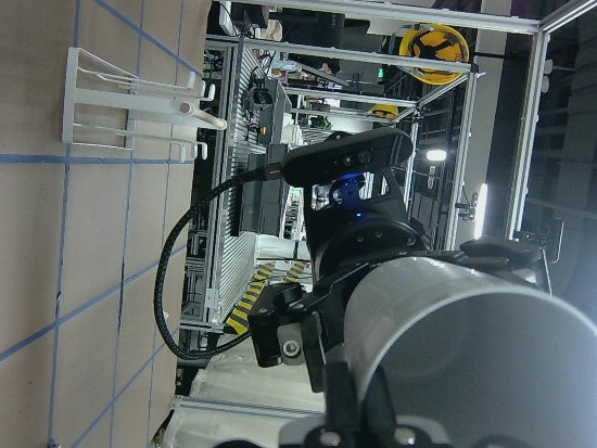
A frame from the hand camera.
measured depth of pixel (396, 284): 18.0 cm
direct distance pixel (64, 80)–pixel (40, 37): 7.8 cm
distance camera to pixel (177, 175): 127.3 cm
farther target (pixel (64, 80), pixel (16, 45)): pixel (64, 80)
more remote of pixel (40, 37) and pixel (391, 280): pixel (40, 37)
